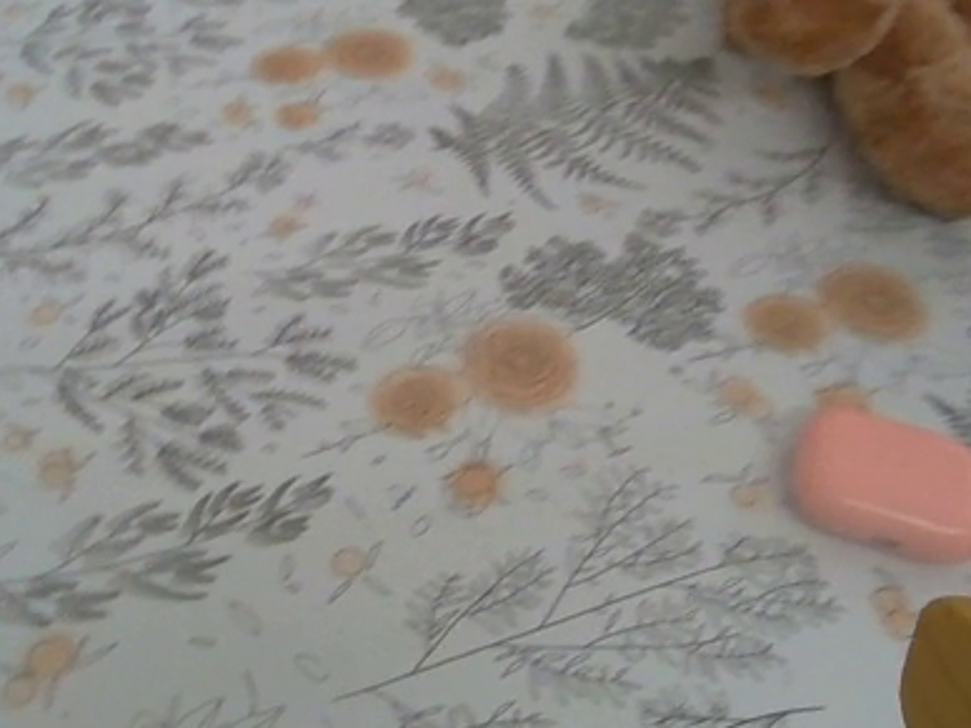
hmm, the pink charging case located at (879, 481)... left of my hand or right? Right
Please estimate how far the pink charging case located at (879, 481) lies ahead of the gripper tips along its pointing axis. I need it in cm. About 18.4 cm
